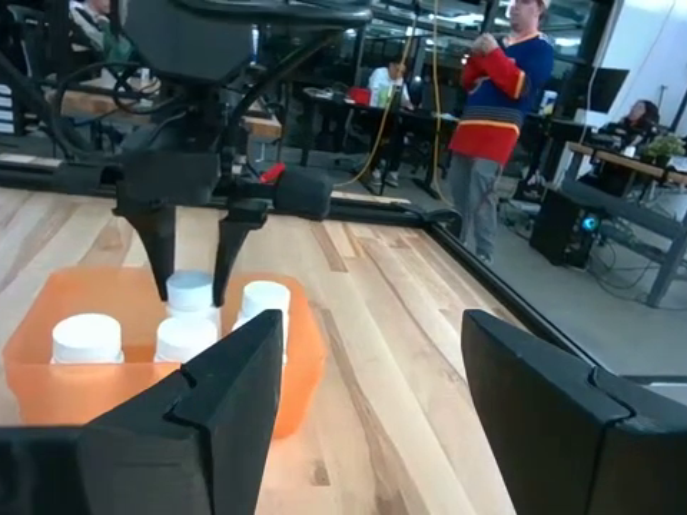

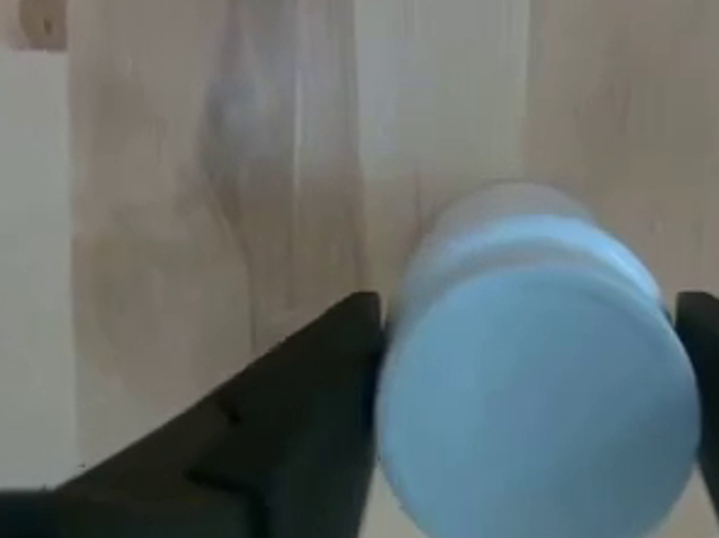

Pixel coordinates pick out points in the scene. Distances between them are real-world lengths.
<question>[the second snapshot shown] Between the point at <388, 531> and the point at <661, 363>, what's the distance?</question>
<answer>Approximately 0.10 m.</answer>
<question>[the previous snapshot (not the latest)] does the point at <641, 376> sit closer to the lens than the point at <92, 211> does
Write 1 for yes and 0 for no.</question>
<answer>0</answer>
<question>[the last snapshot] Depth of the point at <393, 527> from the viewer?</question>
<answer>The point at <393, 527> sits about 0.17 m away.</answer>
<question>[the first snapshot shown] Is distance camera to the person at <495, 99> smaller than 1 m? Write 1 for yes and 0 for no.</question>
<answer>0</answer>
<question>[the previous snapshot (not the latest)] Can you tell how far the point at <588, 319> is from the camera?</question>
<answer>Roughly 2.73 m.</answer>
